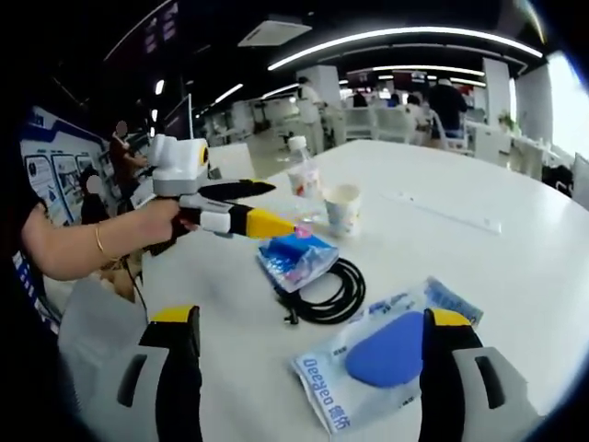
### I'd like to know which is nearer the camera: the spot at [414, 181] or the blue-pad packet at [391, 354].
It's the blue-pad packet at [391, 354].

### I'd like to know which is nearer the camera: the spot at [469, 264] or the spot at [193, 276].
It's the spot at [469, 264].

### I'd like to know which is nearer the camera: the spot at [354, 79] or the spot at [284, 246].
It's the spot at [284, 246].

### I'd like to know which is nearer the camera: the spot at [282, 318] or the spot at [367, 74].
It's the spot at [282, 318].

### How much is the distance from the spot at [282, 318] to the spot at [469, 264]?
Straight line: 30.6 cm.

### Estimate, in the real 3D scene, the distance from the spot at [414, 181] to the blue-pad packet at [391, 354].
Roughly 47.5 cm in a straight line.

